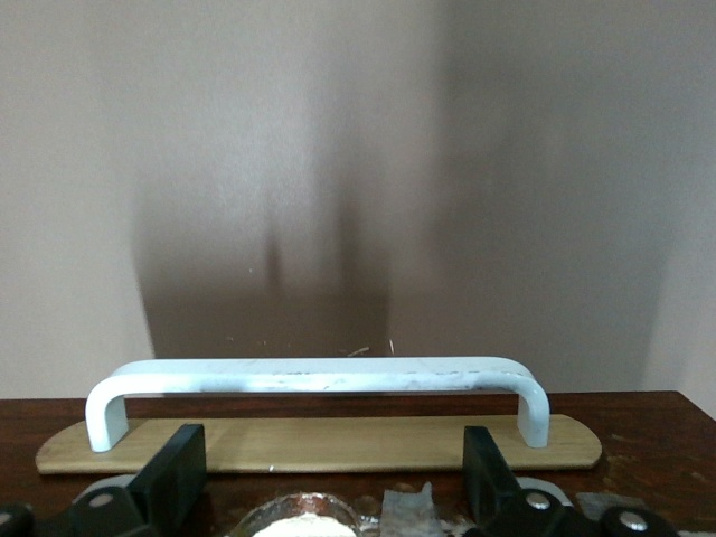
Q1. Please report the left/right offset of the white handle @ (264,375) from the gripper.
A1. Left 2.3 centimeters.

